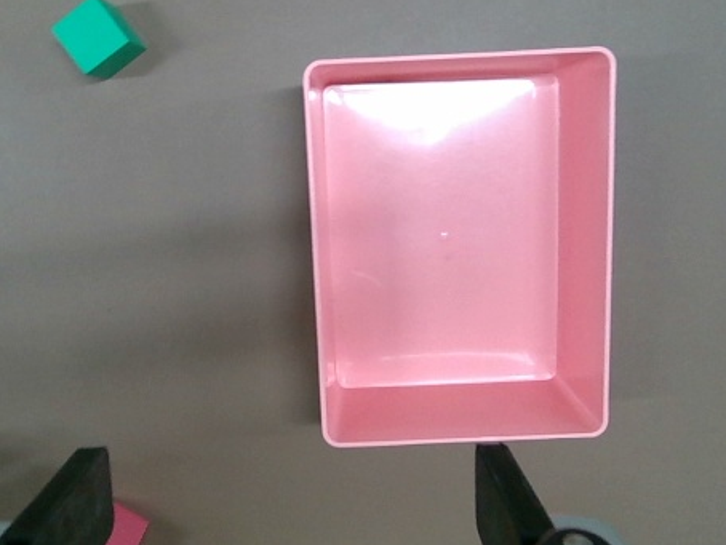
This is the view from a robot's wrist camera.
[request] How far in front of the end effector tip, along its axis, is the pink bin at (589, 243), in millimetres? No need to be exact.
[reply] 365
[request] For the pink bin, give the up-or-down offset from the gripper's boresight in the wrist image. Use millimetres. No need to be exact.
[reply] 5 up
[request] Which side would I find the pink bin on relative to my fingers, left or right?
[reply] right
